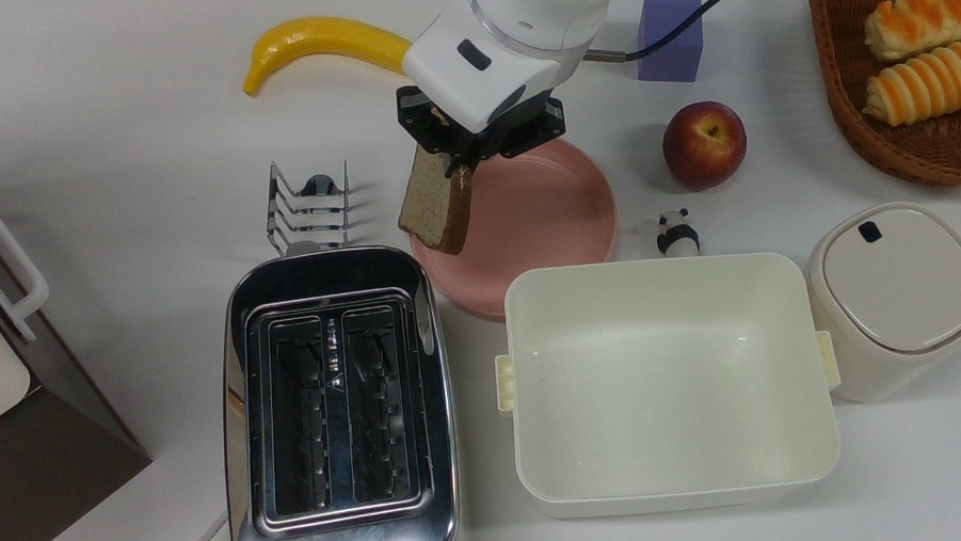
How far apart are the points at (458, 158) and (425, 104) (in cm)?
7.6
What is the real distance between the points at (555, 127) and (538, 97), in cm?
8.1
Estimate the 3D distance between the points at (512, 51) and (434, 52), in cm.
4.6
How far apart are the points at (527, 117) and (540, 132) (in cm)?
6.6
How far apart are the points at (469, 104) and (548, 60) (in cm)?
5.6
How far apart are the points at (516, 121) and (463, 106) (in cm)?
9.6
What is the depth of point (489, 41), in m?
0.572
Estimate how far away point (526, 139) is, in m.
0.732
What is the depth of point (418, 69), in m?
0.567
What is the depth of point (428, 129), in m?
0.703
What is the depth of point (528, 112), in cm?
65.3
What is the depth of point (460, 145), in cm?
73.0
